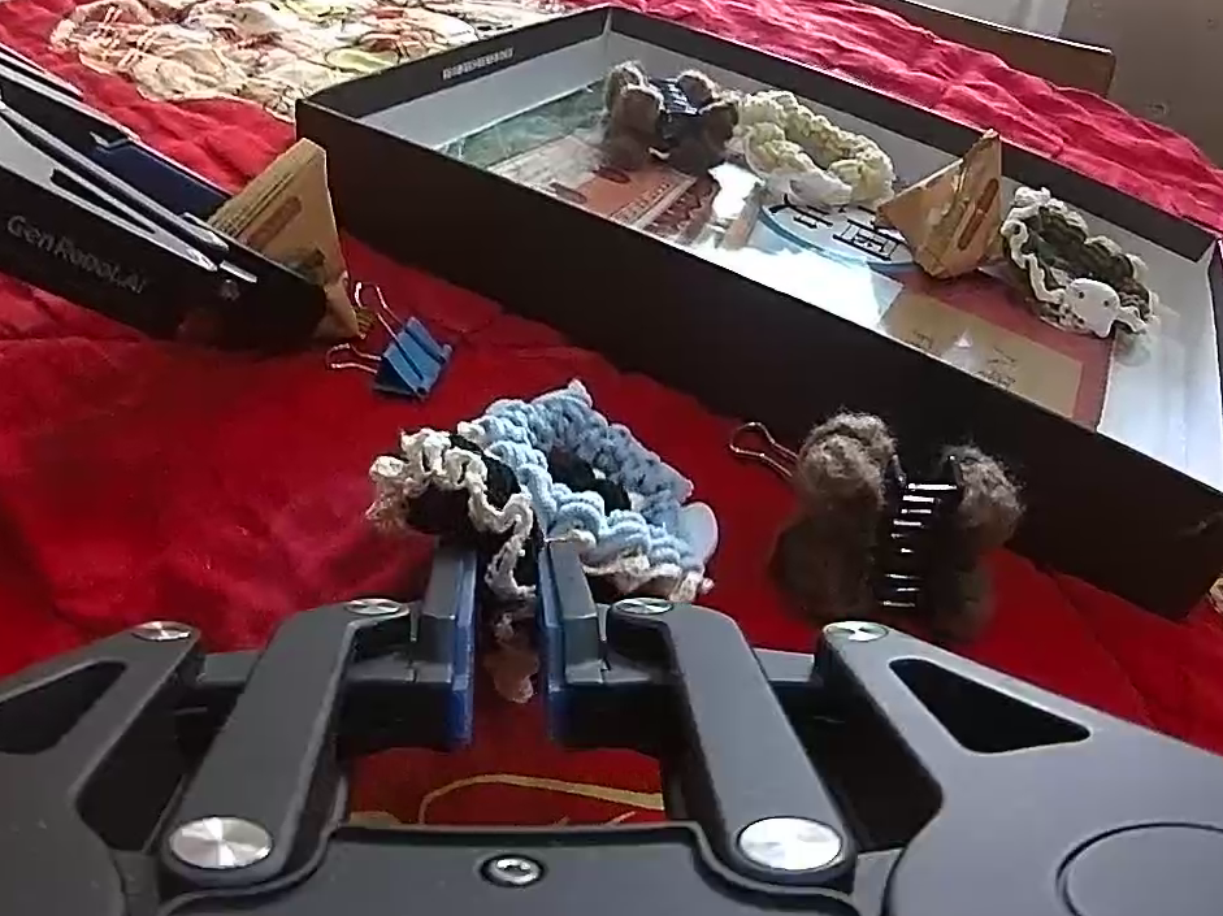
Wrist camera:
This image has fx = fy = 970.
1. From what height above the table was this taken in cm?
About 15.9 cm.
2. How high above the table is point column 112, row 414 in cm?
About 0.0 cm.
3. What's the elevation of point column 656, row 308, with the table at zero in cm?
About 2.0 cm.
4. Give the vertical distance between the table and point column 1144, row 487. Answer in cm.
About 3.3 cm.
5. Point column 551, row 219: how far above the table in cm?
About 3.2 cm.
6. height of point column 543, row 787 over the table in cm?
About 0.0 cm.
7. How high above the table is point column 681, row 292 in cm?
About 2.7 cm.
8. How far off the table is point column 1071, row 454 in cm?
About 3.2 cm.
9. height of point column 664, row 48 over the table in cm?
About 2.2 cm.
